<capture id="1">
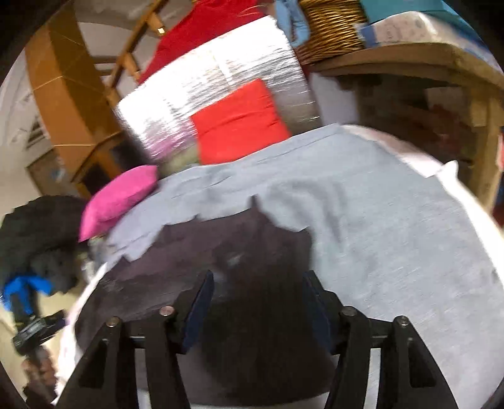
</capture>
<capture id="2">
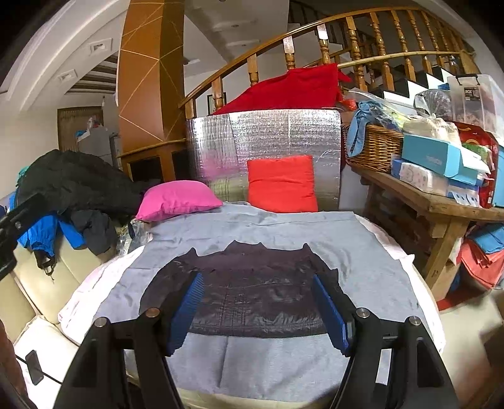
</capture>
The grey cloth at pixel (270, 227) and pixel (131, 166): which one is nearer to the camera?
grey cloth at pixel (270, 227)
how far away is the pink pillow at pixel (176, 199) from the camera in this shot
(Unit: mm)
824
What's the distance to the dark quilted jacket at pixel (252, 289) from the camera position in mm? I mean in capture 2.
464
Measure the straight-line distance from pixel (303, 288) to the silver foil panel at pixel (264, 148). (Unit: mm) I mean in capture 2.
976
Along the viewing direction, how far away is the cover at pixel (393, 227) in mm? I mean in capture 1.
219
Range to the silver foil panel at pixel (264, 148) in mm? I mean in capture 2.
1202
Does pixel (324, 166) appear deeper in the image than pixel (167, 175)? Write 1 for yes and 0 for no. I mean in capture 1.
0
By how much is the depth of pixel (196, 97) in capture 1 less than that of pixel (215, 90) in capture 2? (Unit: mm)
291
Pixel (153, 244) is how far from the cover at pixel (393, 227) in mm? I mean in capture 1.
489
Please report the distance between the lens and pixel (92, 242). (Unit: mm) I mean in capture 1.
677
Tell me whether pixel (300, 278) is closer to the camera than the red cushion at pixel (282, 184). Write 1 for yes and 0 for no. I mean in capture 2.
1
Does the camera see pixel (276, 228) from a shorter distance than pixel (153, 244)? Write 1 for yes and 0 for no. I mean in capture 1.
1
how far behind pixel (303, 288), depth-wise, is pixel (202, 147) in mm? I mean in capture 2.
755
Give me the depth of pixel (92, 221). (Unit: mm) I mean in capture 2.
598
